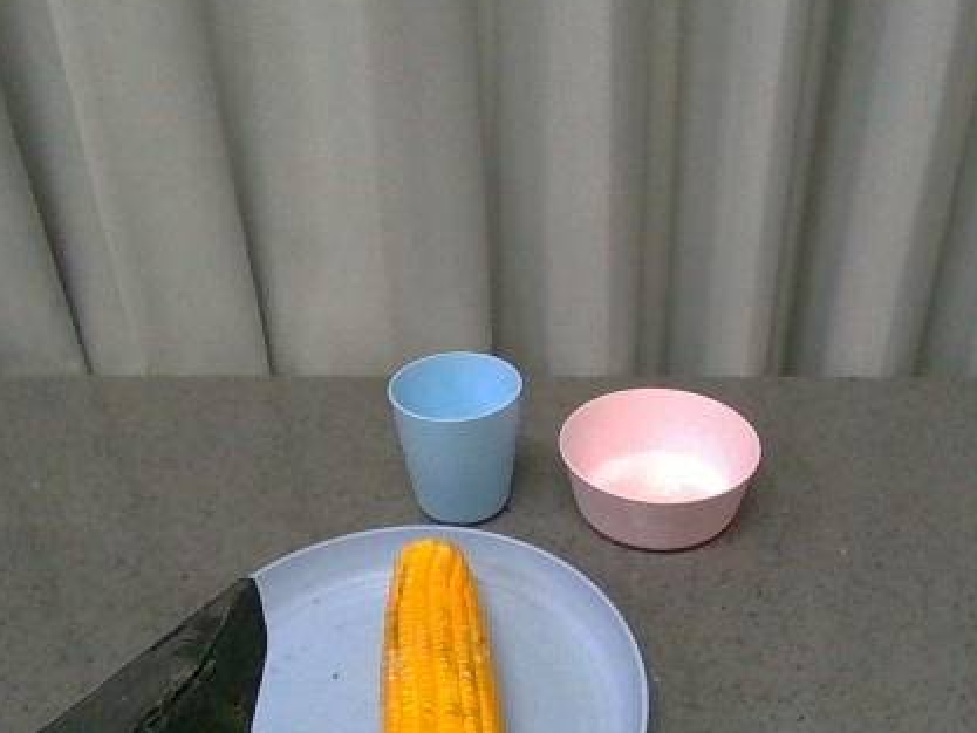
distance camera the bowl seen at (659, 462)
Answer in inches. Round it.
24 in

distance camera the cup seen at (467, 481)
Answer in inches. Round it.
21 in

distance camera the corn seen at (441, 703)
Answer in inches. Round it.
15 in

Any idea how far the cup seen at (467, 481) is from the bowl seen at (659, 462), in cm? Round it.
14 cm

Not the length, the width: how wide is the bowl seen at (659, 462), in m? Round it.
0.11 m

